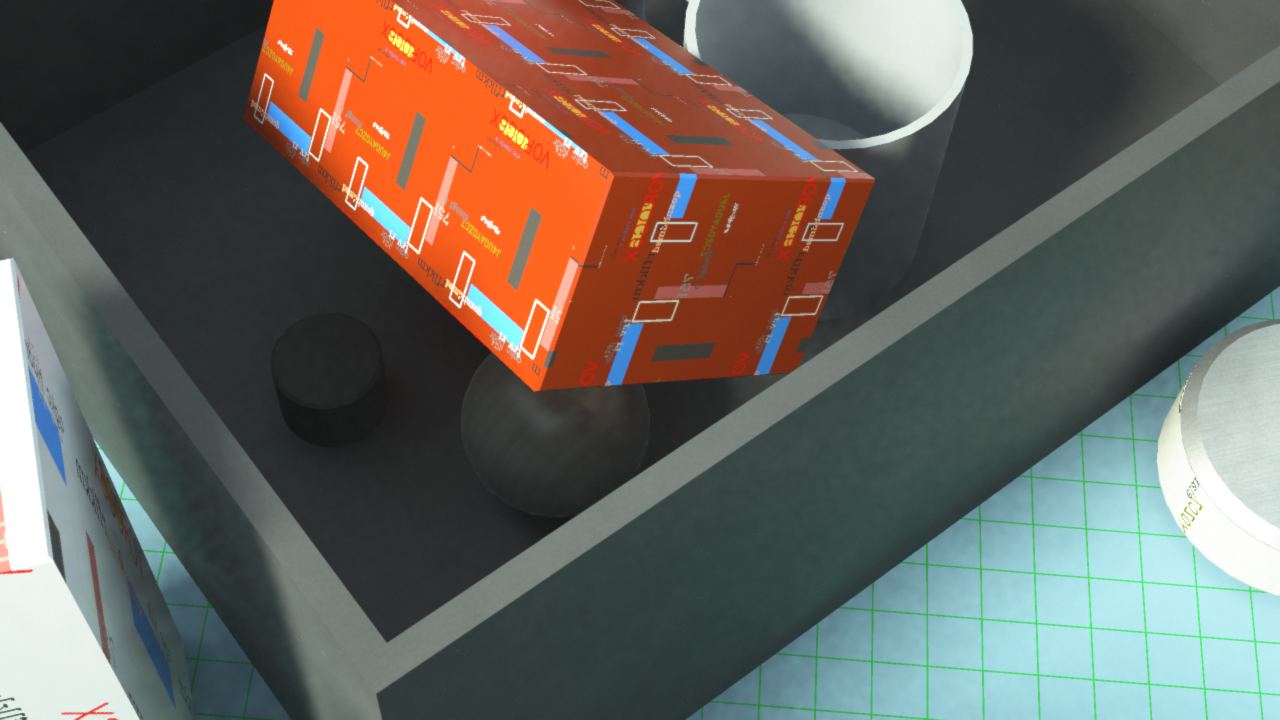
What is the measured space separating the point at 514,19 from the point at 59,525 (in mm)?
218

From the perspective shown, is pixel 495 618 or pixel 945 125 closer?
pixel 495 618

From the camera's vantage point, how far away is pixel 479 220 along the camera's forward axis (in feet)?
1.611

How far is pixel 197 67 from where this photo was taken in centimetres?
67.8

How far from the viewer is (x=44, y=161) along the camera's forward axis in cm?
65.6

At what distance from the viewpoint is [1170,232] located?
0.517 meters

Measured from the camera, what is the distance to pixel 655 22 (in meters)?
0.697

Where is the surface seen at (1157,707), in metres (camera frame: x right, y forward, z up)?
(0.154, 0.575, -0.104)

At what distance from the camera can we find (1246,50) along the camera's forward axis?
26.43 inches

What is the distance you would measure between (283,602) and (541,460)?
13.3 cm

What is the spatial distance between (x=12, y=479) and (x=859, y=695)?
0.286 meters

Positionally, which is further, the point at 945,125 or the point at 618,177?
the point at 945,125

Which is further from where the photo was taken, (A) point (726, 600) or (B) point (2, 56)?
(B) point (2, 56)

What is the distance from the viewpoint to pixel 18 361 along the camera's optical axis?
382 millimetres

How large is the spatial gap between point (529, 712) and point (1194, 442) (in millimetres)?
235

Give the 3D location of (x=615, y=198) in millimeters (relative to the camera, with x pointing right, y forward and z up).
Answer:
(-6, 458, 38)

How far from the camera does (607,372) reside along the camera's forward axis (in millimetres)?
490
